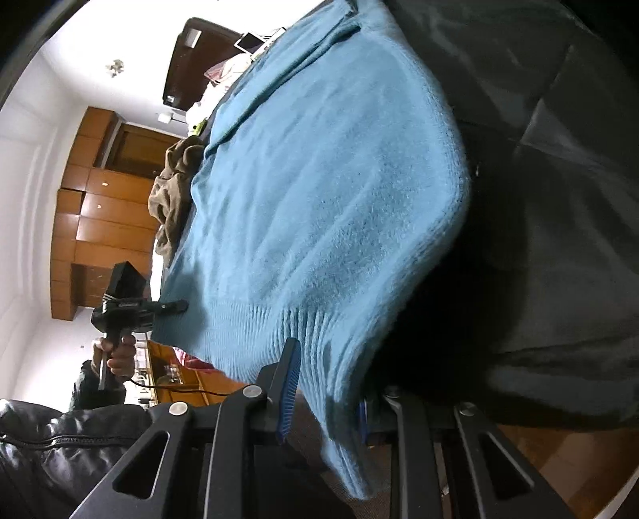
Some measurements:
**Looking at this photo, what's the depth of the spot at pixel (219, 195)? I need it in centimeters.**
30.1 centimetres

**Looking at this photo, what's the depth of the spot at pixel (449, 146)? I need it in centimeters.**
8.3 centimetres

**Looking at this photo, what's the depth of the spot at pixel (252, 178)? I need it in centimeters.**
23.0 centimetres

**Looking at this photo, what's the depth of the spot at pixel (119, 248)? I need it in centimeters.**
284.4 centimetres

